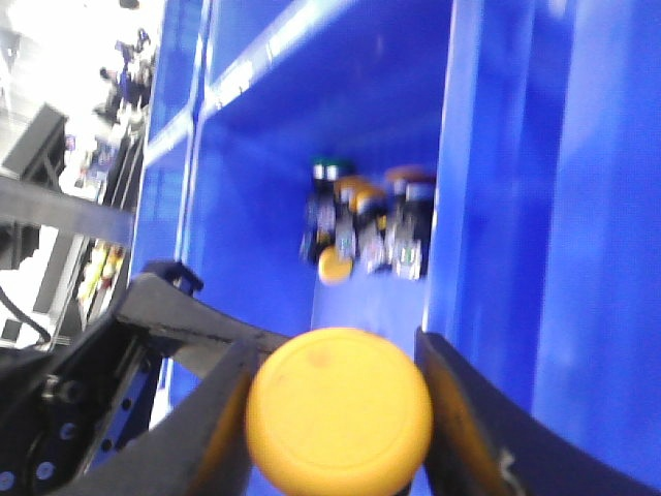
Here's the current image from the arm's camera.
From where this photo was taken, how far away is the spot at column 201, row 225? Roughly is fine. 0.55 m
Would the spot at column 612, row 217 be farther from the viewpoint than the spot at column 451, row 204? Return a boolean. false
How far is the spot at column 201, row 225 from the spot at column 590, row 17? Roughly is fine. 0.48 m
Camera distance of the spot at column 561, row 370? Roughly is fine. 0.13 m
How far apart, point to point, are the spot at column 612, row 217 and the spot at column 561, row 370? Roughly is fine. 0.04 m
